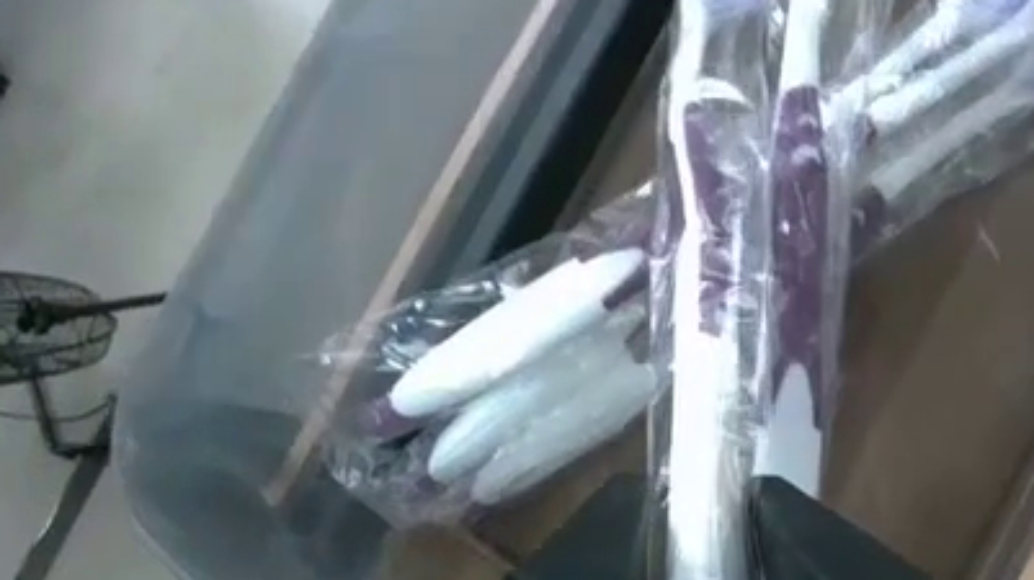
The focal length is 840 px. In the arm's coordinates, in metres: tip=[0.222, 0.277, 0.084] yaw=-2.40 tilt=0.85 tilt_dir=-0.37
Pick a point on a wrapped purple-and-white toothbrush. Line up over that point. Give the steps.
Wrapped purple-and-white toothbrush: pixel (707, 351)
Going straight down, the gripper lands at: (707, 526)
Offset right in the image ≈ 0.005 m
Offset up in the image ≈ 0.021 m
Image right, in the arm's axes = (cos(yaw), sin(yaw)) = (cos(-2.40), sin(-2.40)) = (-0.737, -0.675)
Image up, in the arm's axes = (-sin(yaw), cos(yaw)) = (0.675, -0.737)
Move = offset right · image right + offset up · image up = 0.005 · (-0.737, -0.675) + 0.021 · (0.675, -0.737) = (0.010, -0.019) m
New position = tip + move = (0.222, 0.277) + (0.010, -0.019) = (0.232, 0.258) m
Length of the move = √(0.010² + (-0.019)²) = 0.021 m
Lined up before moving (within 0.02 m)? 0.021 ≥ 0.02, so no
